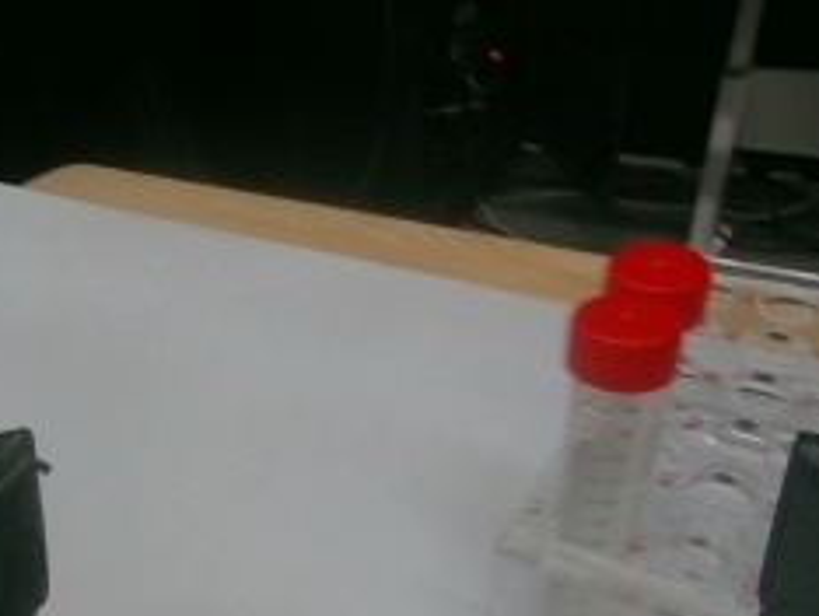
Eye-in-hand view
Query: For this image, determine the depth of the red cap at <628, 330>. Give it in cm. No need to be exact. Leave out the unit.
Result: 14
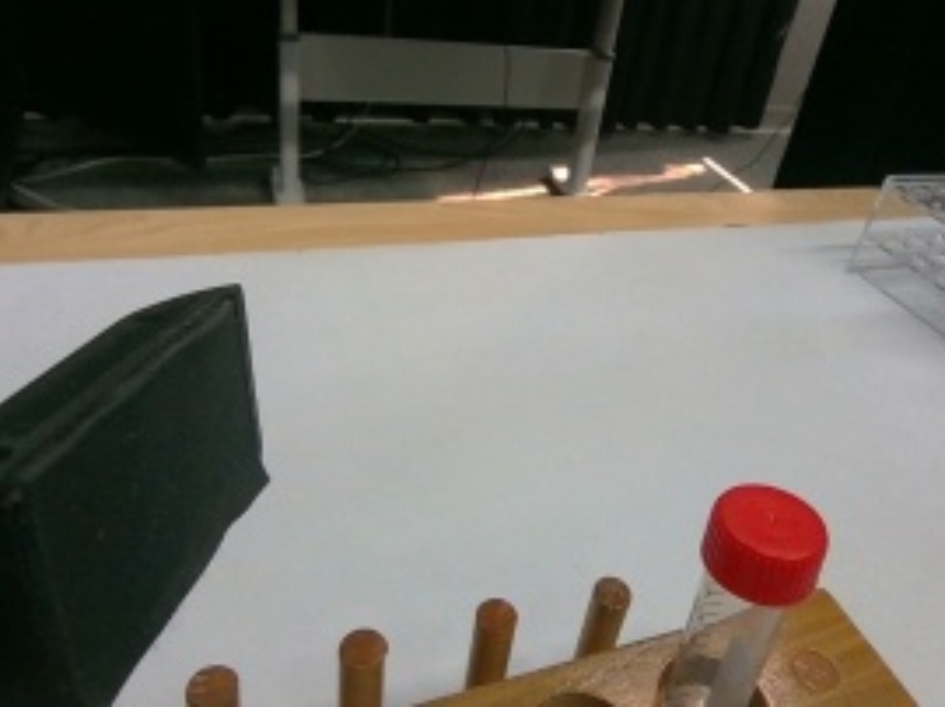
Query: For this image, determine the depth of the red cap at <764, 544>. Give it in cm. No need to be exact. Leave out the unit.
Result: 13
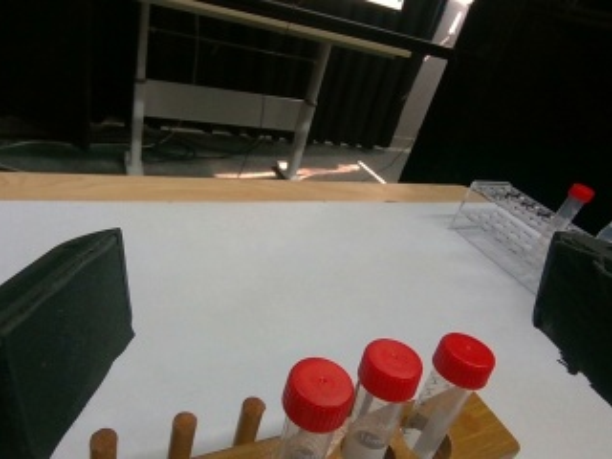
Query: For this image, determine the depth of the wooden tube rack. Give it in cm. No need to be exact. Leave out the unit.
Result: 18
